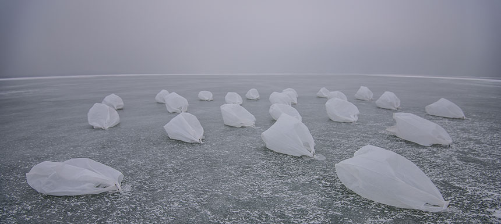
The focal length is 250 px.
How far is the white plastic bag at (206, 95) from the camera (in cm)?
580.9
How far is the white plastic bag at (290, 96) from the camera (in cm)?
520.5
